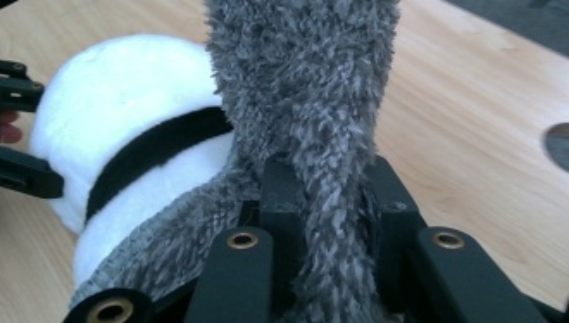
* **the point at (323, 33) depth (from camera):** 9.5 cm
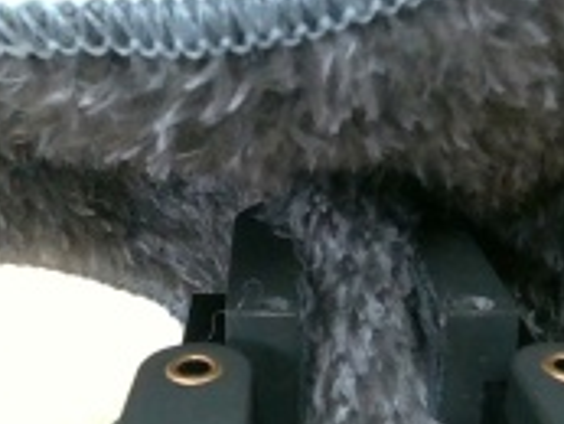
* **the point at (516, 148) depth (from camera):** 8.4 cm
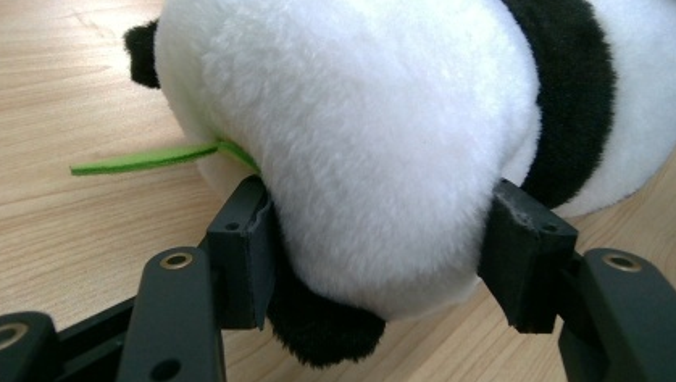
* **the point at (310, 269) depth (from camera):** 8.6 cm
